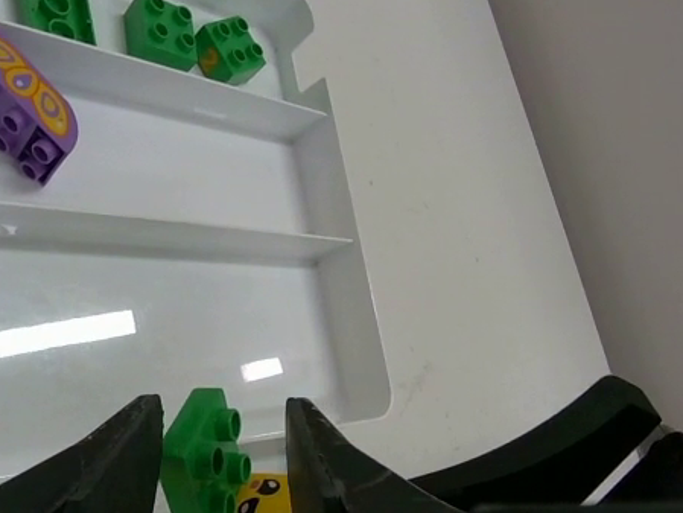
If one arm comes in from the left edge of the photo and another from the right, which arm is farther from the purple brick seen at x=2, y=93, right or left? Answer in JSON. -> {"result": "right"}
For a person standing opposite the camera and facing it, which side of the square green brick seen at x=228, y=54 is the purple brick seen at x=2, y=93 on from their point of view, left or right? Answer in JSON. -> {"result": "right"}
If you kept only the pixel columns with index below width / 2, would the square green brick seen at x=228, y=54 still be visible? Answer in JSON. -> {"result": "yes"}
